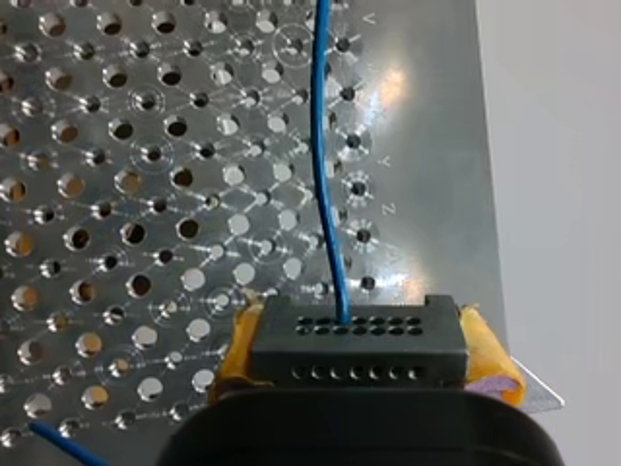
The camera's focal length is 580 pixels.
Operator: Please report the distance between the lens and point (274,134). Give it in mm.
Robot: Approximately 240 mm
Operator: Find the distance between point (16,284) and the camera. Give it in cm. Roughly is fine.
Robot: Approximately 22 cm
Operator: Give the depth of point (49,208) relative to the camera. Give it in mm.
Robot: Approximately 226 mm
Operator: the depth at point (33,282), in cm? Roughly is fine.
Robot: Approximately 22 cm
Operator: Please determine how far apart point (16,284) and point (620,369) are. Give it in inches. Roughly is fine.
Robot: Approximately 11 in
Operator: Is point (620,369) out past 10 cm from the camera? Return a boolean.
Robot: True
